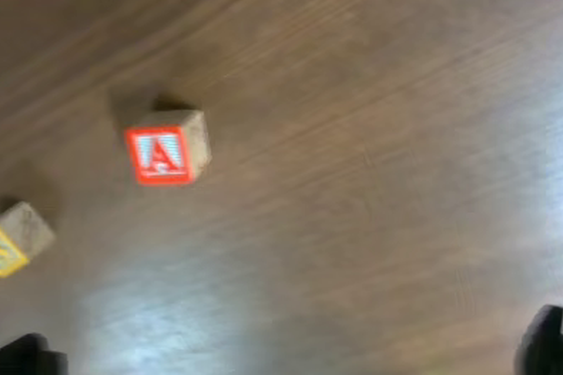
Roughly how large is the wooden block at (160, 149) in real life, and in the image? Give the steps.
Real size: about 4.0 cm
Edges: (132, 154), (206, 142)
Apparent size = sqrt((206 - 132)^2 + (154 - 142)^2) = 75 px
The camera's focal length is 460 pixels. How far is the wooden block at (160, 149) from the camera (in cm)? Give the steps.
Distance = focal length * real size / apparent size = 460 * 4.0 / 75 = 24.5 cm
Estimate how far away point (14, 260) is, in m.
0.289
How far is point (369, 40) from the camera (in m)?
0.222
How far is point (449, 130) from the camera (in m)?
0.234
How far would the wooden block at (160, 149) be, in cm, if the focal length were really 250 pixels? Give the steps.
Distance = focal length * real size / apparent size = 250 * 4.0 / 75 = 13.3 cm
